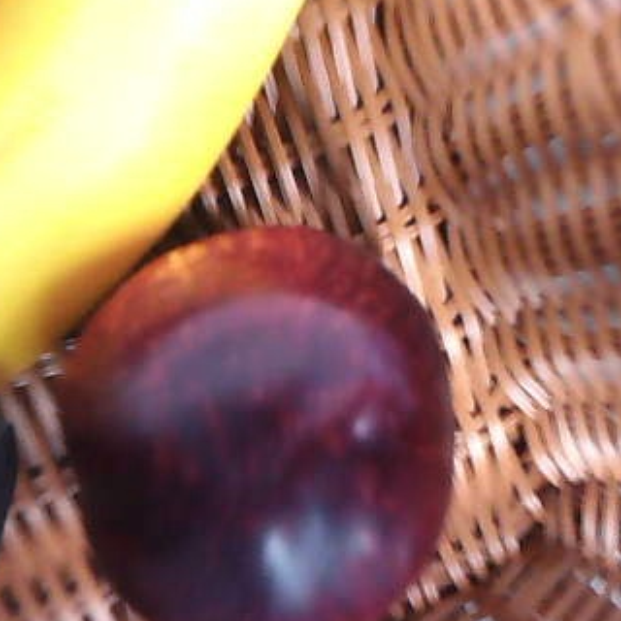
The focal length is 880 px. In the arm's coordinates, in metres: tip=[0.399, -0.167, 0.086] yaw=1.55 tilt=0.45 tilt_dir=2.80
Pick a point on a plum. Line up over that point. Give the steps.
Plum: at (259, 439)
Going straight down, the gripper lands at: (335, 437)
Gap right in the picture ≈ -0.011 m
Gap up in the picture ≈ 0.003 m
Picture right, in the arm's axes = (cos(yaw), sin(yaw)) = (cos(1.55), sin(1.55)) = (0.021, 1.000)
Picture up, in the arm's axes = (-sin(yaw), cos(yaw)) = (-1.000, 0.021)
Move = gap right × picture right + gap up × picture up = -0.011 × (0.021, 1.000) + 0.003 × (-1.000, 0.021) = (-0.003, -0.011) m
Goal = tip + move = (0.399, -0.167) + (-0.003, -0.011) = (0.396, -0.178) m
Distance to move = √((-0.003)² + (-0.011)²) = 0.011 m
Lined up to begin with (within 0.02 m)? 0.011 < 0.02, so yes
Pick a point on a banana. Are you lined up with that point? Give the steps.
Banana: at (45, 148)
Going straight down, the gripper lands at: (335, 437)
Gap right in the picture ≈ -0.039 m
Gap up in the picture ≈ 0.040 m
Picture right, in the arm's axes = (cos(yaw), sin(yaw)) = (cos(1.55), sin(1.55)) = (0.021, 1.000)
Picture up, in the arm's axes = (-sin(yaw), cos(yaw)) = (-1.000, 0.021)
Move = gap right × picture right + gap up × picture up = -0.039 × (0.021, 1.000) + 0.040 × (-1.000, 0.021) = (-0.041, -0.038) m
Goal = tip + move = (0.399, -0.167) + (-0.041, -0.038) = (0.358, -0.205) m
Distance to move = √((-0.041)² + (-0.038)²) = 0.056 m
Lined up (within 0.02 m)? 0.056 ≥ 0.02, so no
